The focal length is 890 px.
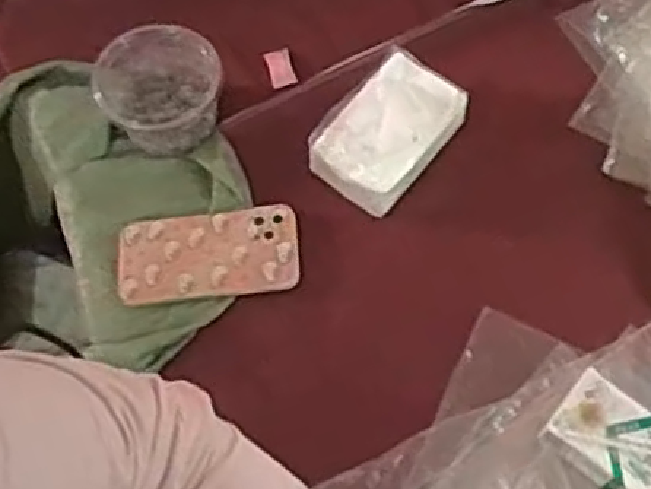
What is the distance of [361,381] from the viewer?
0.754 metres

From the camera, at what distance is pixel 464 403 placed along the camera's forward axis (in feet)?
2.430

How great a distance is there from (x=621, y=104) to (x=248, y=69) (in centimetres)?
36.1

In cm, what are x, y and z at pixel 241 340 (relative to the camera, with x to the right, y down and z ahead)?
(-7.2, 8.3, 77.9)

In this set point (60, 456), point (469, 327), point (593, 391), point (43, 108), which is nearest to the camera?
point (60, 456)

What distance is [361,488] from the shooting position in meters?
0.699

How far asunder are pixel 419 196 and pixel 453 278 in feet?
0.281

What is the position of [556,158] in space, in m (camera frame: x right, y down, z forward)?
(0.216, -0.080, 0.818)

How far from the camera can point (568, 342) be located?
0.752 meters

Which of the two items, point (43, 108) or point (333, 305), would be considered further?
point (43, 108)

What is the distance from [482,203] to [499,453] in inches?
8.94

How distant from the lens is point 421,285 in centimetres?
78.3

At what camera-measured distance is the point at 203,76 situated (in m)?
0.805

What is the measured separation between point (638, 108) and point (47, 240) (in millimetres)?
689

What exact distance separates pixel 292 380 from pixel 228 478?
333mm

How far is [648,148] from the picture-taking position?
31.02 inches

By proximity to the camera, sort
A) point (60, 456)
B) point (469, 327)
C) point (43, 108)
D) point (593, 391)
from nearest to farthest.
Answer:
point (60, 456) < point (593, 391) < point (469, 327) < point (43, 108)

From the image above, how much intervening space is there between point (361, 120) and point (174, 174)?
188 millimetres

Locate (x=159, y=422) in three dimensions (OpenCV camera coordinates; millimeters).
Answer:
(-76, 82, 420)

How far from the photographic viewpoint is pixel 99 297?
0.795 m

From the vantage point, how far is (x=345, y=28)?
0.874 meters

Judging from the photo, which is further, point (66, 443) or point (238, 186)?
point (238, 186)
